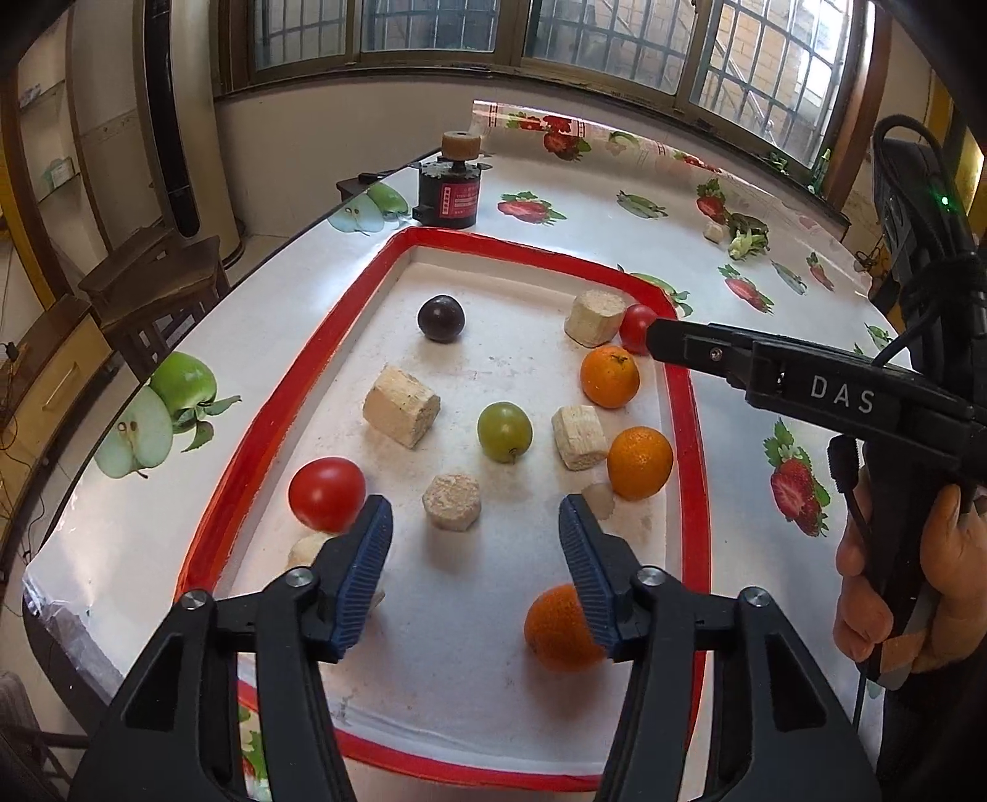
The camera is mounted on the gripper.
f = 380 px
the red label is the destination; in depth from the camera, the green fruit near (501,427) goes farther
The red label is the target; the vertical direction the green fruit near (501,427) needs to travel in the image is up.
